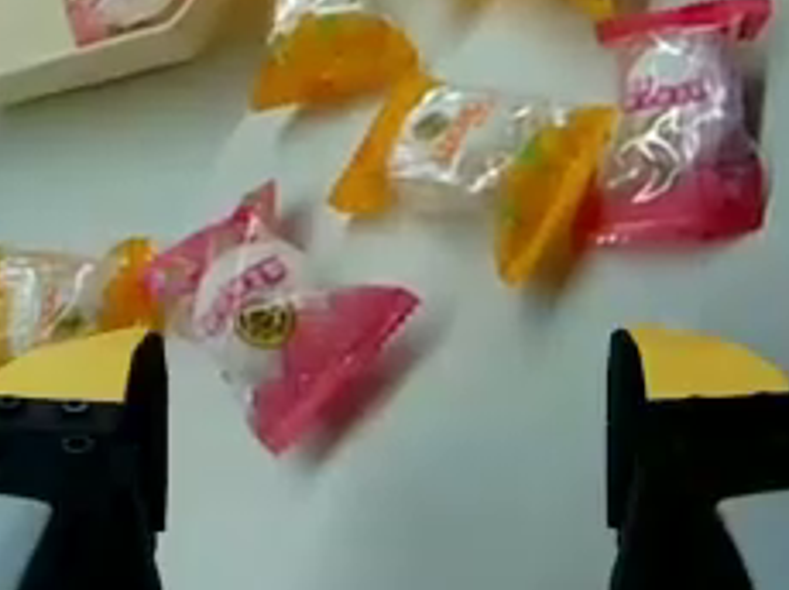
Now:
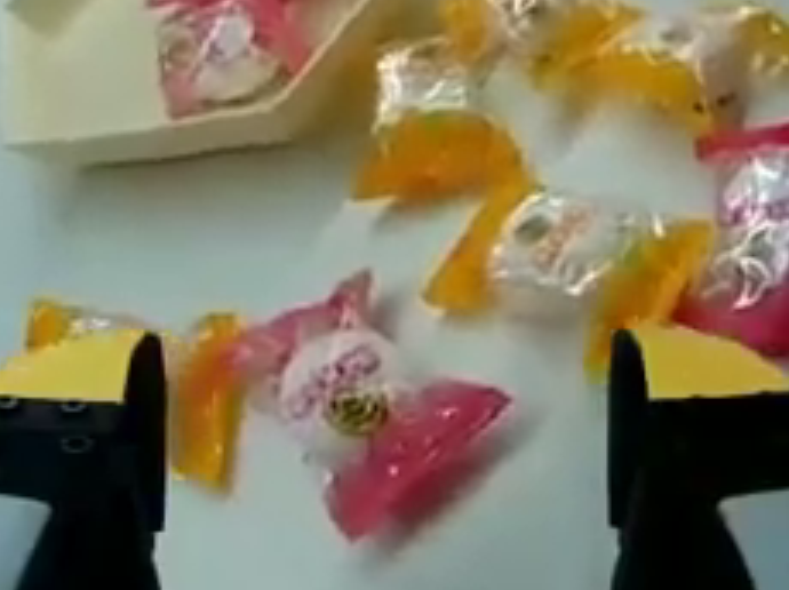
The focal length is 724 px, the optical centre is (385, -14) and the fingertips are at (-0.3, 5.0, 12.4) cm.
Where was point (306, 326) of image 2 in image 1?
[216, 243]
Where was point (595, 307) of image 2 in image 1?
[499, 203]
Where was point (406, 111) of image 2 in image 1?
[302, 17]
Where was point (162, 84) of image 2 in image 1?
[68, 15]
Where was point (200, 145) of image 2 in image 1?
[106, 73]
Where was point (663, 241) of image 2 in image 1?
[564, 131]
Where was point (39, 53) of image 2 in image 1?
out of view
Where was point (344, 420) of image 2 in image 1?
[254, 333]
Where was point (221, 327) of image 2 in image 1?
[136, 253]
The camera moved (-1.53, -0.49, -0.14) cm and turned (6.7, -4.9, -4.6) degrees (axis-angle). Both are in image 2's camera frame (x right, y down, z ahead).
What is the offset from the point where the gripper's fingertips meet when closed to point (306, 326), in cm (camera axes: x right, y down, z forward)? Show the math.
Same point in image 1: (216, 243)
Lens distortion: too large to triangulate
Estimated depth ≈ 16.9 cm
Right of the camera ≈ -2.0 cm
Down from the camera ≈ 8.7 cm
Offset = (right, down, depth) - fingertips = (-2.0, 8.7, 16.9) - (-0.3, 5.0, 12.4) = (-1.7, 3.7, 4.5) cm
Between the fingers? no
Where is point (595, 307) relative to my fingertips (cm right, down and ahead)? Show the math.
Same point in image 1: (499, 203)
Lens distortion: too large to triangulate
Estimated depth ≈ 15.1 cm
Right of the camera ≈ 4.9 cm
Down from the camera ≈ 7.4 cm
Offset = (right, down, depth) - fingertips = (4.9, 7.4, 15.1) - (-0.3, 5.0, 12.4) = (5.2, 2.4, 2.7) cm
Between the fingers? no
